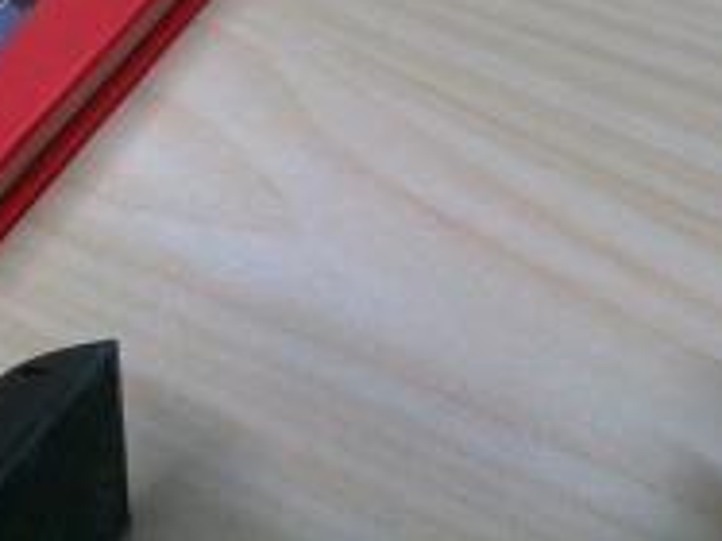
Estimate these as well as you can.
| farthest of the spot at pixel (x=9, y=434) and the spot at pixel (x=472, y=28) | the spot at pixel (x=472, y=28) |
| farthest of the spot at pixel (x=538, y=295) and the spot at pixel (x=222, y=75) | the spot at pixel (x=222, y=75) |
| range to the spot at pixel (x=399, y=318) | 11.6cm |
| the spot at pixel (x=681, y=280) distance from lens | 12.0cm |
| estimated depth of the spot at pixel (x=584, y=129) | 13.6cm |
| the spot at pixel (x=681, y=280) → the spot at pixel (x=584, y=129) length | 3.0cm |
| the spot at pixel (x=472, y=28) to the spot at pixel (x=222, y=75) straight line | 4.4cm |
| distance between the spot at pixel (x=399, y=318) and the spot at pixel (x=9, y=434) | 6.0cm |
